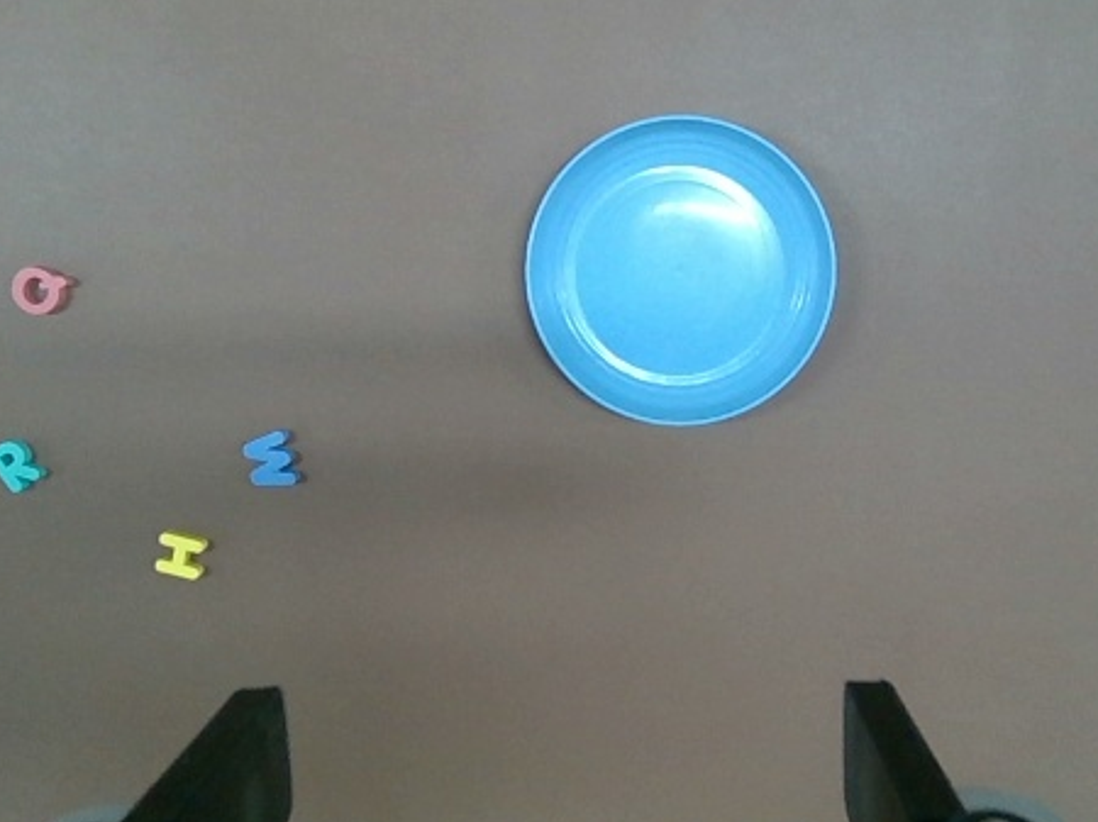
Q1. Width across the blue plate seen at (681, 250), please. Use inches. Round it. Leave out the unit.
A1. 8

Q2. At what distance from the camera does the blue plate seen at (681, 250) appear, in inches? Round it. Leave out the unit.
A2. 24

